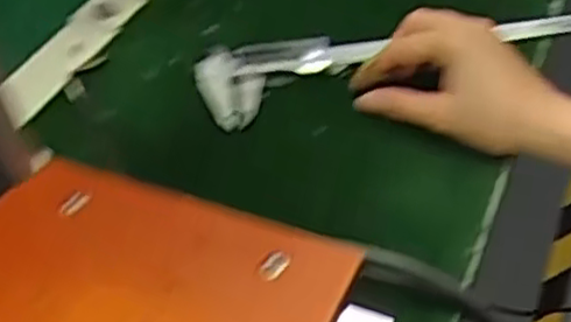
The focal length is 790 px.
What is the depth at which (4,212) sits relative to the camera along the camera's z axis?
31.0 centimetres

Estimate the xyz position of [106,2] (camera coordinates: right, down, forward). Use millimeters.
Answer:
(-136, -122, 632)

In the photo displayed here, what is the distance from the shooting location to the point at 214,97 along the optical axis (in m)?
0.527

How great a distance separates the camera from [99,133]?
0.518 meters

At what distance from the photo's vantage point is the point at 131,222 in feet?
0.987

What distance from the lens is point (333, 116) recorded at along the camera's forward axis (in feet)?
1.646

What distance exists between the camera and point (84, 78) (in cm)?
56.3

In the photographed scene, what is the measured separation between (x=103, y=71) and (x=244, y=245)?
31.5 centimetres

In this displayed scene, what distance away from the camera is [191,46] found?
57.5 centimetres

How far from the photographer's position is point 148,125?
1.688 ft

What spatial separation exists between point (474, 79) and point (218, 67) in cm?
17.5

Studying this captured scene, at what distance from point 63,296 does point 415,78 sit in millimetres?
275

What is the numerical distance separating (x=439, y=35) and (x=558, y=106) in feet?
0.275

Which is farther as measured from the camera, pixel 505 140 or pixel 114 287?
pixel 505 140

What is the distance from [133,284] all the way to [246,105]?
0.842 ft

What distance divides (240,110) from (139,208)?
0.216 meters

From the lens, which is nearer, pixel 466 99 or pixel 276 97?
pixel 466 99

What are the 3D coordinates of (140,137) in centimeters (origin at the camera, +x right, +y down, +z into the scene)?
(-8.9, -1.5, 51.0)

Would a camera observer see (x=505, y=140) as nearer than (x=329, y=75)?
Yes

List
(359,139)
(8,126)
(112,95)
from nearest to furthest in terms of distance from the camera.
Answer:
(8,126)
(359,139)
(112,95)

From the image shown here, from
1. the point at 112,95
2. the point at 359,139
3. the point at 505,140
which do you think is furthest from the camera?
the point at 112,95

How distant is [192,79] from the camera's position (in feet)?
1.777

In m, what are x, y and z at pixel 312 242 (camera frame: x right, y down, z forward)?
(0.010, 0.029, 0.283)
